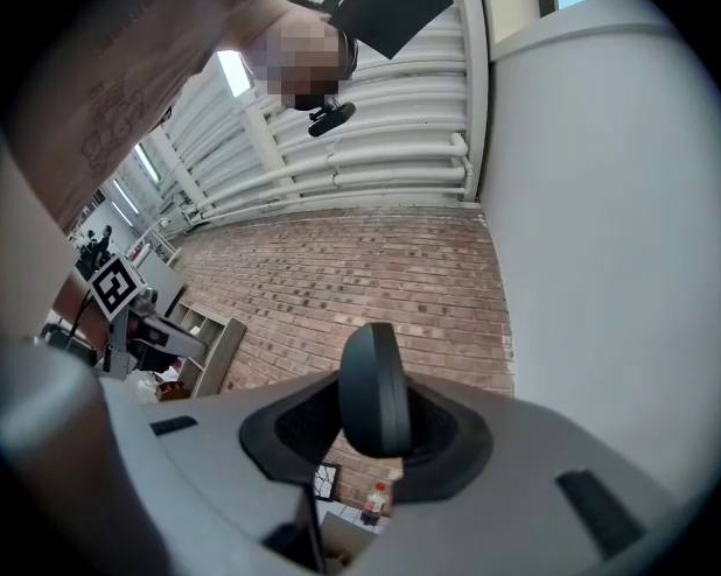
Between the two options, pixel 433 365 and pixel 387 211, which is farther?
pixel 387 211

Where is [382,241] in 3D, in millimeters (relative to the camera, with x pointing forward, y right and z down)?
(1144, 143, -307)

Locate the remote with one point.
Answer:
[375,390]

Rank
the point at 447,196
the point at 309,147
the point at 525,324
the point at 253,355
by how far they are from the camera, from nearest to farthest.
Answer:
1. the point at 525,324
2. the point at 253,355
3. the point at 447,196
4. the point at 309,147

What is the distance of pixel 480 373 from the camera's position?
23.05 inches

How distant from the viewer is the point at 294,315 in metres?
0.961

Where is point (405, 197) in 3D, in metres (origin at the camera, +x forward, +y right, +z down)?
(1.337, 0.368, -0.750)

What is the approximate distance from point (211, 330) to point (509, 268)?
70.34 inches

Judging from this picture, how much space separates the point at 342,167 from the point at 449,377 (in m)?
1.577

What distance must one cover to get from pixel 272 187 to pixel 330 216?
29.77 inches

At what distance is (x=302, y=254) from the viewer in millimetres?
1263

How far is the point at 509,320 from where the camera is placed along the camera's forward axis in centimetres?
66.6

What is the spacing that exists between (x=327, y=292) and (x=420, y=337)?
0.562 meters

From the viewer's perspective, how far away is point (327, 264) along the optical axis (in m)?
1.138

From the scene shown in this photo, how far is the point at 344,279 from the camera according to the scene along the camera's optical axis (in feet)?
3.378

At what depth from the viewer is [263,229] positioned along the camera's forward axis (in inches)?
67.36

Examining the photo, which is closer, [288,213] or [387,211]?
[387,211]

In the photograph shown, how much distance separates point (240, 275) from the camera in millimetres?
1320
